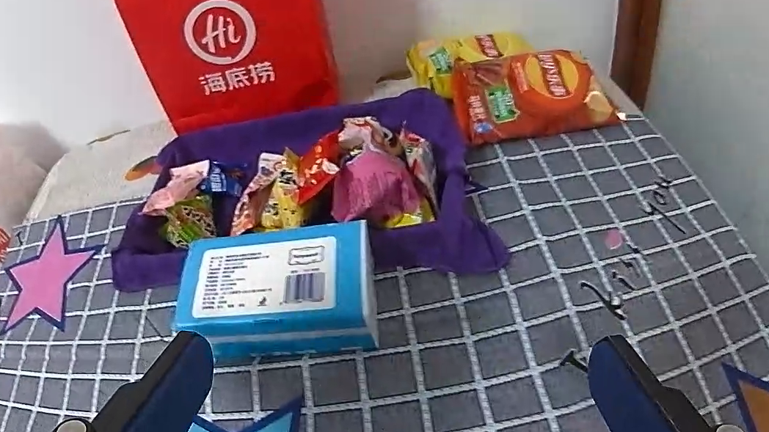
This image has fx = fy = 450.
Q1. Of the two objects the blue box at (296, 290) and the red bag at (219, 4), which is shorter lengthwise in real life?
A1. blue box

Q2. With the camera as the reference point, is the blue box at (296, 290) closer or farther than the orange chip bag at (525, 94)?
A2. closer

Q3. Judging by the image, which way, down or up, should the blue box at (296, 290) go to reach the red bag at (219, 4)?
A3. up

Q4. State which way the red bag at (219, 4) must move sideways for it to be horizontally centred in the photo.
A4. right

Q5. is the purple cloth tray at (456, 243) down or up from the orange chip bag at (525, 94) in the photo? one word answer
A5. down

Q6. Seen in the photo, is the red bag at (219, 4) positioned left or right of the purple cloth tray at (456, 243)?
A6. left

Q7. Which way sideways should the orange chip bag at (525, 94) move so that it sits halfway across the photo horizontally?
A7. left

